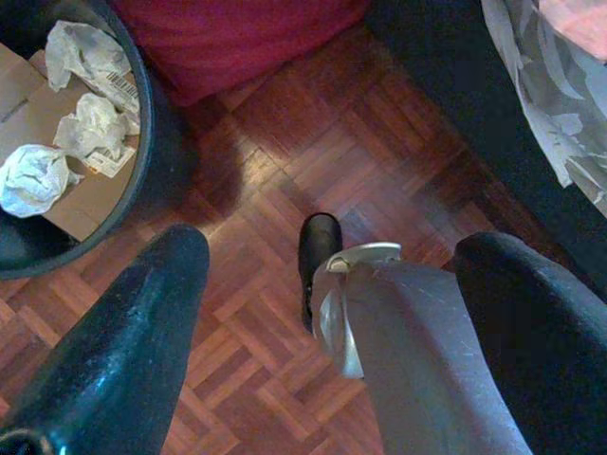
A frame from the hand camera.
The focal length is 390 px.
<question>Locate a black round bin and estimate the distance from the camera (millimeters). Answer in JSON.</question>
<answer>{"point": [142, 142], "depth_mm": 348}</answer>
